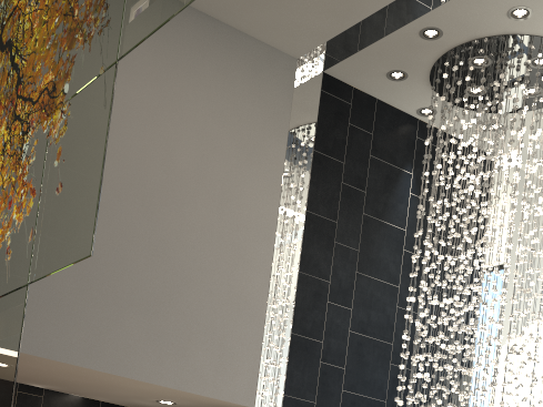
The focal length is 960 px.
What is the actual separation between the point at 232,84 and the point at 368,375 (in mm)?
2821

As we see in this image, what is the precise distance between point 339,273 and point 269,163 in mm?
1173

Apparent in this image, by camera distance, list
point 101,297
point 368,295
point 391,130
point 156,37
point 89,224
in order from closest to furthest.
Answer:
point 89,224 → point 101,297 → point 156,37 → point 368,295 → point 391,130

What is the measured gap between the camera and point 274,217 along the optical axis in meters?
8.77

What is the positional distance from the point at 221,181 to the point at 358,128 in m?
1.70

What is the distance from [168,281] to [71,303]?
0.90 m

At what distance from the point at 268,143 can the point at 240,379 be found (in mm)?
2085

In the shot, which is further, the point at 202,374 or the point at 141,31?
the point at 202,374

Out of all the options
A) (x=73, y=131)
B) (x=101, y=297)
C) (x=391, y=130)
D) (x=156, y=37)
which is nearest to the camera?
(x=73, y=131)

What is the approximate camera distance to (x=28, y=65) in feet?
11.8

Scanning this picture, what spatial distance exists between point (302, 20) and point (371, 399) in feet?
10.8

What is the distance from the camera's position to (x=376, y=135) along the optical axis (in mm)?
9731

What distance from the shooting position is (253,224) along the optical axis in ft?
28.3

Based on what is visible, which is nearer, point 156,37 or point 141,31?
point 141,31

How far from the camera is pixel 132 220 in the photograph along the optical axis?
311 inches

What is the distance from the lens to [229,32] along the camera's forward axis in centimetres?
890

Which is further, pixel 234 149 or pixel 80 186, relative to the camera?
pixel 234 149

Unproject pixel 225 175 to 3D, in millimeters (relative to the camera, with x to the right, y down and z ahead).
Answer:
(-388, -221, 8550)

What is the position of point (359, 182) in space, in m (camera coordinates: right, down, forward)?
(0.80, -0.17, 9.47)

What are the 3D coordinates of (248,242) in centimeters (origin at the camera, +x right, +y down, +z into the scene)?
(-20, 32, 853)

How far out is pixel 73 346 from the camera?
730 centimetres

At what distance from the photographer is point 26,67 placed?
362 centimetres

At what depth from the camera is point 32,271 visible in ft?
10.1
